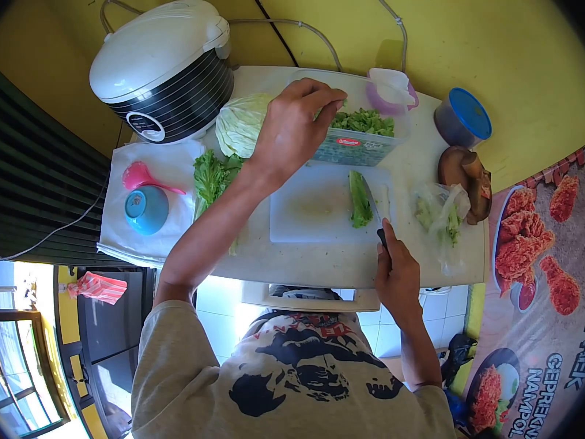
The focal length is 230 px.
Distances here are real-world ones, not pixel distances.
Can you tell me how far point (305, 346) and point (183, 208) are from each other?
1.076 feet

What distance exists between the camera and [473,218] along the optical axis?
1.331ft

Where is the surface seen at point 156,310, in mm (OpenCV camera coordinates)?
(-176, 121, 236)

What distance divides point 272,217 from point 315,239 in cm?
8.6

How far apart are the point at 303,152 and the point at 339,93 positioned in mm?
86

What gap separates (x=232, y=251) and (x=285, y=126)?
247mm

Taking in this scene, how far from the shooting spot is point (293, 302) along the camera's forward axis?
1.353 ft

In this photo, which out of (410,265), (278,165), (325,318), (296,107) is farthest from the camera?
(325,318)

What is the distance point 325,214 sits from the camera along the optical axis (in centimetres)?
40.1

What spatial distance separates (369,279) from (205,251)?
294 millimetres

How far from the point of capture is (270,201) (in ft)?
1.315

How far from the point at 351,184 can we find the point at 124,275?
5.716ft

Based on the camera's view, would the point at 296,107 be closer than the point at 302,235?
Yes

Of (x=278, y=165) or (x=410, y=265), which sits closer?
(x=278, y=165)

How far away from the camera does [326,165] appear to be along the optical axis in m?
0.417

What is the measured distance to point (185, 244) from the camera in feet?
0.923

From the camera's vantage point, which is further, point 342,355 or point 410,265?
point 410,265

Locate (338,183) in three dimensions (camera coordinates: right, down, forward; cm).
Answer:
(8.6, -6.7, 40.5)

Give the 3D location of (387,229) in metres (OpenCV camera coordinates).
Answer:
(0.151, 0.017, 0.336)

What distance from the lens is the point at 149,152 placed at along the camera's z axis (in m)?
0.421

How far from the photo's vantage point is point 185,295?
28.3cm

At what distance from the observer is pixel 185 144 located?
0.413 metres

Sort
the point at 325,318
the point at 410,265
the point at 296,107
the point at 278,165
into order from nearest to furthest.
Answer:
the point at 296,107
the point at 278,165
the point at 410,265
the point at 325,318
